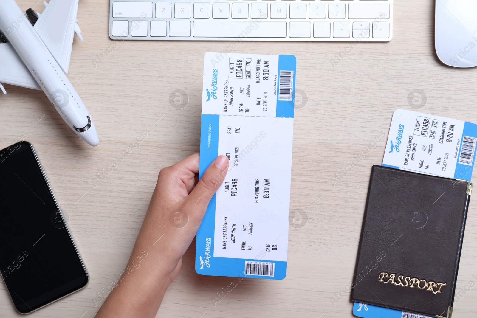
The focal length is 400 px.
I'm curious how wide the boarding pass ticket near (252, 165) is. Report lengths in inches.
3.3 in, roughly.
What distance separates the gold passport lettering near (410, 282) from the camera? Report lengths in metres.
About 0.396 m from the camera.
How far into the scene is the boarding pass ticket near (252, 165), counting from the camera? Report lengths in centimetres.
Estimated at 36.8 cm.
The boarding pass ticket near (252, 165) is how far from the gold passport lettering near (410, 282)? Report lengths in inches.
roughly 7.9 in
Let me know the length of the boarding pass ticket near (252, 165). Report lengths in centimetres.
around 20.6 cm
